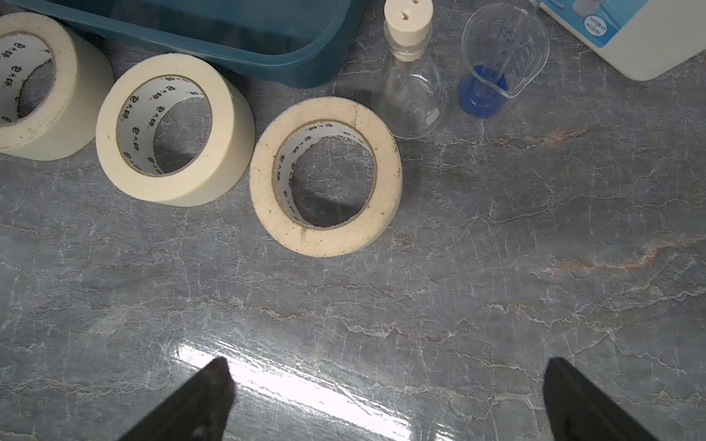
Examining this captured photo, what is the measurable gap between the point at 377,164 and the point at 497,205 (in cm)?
10.7

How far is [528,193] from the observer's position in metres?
0.25

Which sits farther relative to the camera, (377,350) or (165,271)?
(165,271)

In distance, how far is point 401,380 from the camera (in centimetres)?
25.8

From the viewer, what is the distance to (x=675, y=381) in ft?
0.73

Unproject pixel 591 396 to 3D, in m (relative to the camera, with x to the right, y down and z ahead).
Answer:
(0.060, 0.041, 0.077)

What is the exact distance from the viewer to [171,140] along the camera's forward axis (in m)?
0.31

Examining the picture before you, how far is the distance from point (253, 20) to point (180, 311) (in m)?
0.25

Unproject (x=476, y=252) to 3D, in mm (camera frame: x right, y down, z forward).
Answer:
(103, 24, 255)

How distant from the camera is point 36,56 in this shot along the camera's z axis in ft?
1.07

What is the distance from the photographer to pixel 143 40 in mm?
240

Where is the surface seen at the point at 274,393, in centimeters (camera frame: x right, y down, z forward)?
(-6.1, 12.8, 27.4)

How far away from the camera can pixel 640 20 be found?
19.3 cm

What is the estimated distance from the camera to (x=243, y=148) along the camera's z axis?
27.9cm

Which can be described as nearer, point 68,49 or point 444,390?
point 444,390

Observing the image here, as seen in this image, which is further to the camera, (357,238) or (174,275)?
(174,275)

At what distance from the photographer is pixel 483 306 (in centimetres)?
25.1

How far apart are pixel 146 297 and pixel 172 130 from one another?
0.460 feet

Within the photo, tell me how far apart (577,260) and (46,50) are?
1.668 ft

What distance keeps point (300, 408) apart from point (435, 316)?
0.13 metres

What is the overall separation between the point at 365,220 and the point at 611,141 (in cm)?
21.8
